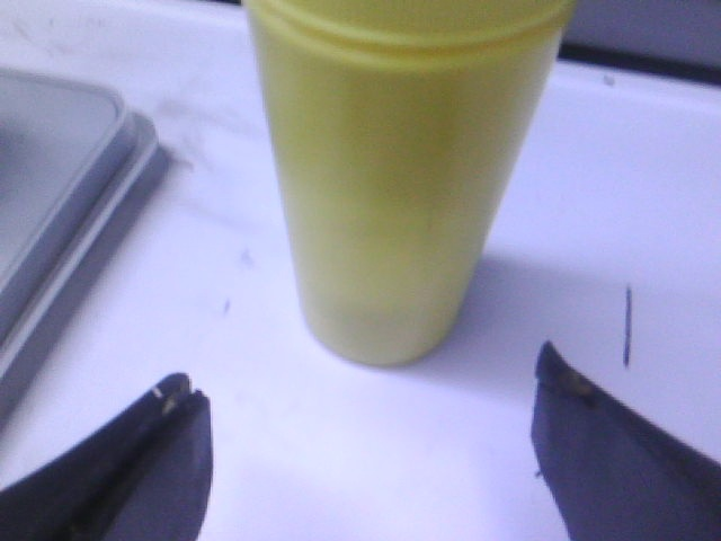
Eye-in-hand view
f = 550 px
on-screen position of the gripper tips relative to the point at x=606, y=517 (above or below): above
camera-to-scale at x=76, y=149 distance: 9 in
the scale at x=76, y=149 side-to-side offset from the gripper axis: 5 in left
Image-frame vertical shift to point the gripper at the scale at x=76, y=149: up
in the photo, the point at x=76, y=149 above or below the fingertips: above
